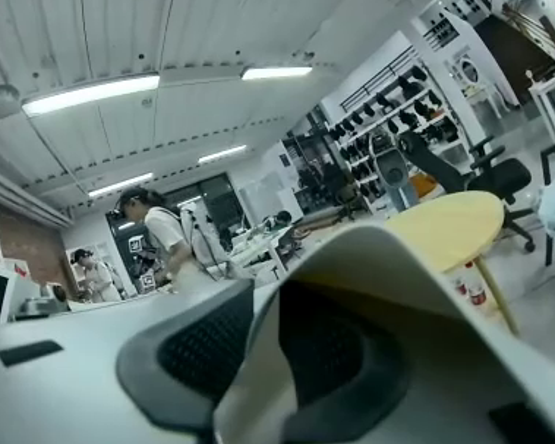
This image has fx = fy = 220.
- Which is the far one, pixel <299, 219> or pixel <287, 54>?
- pixel <299, 219>
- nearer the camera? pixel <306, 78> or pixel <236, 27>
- pixel <236, 27>
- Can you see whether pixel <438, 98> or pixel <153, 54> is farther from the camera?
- pixel <438, 98>
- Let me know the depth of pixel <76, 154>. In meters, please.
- 2.46 m
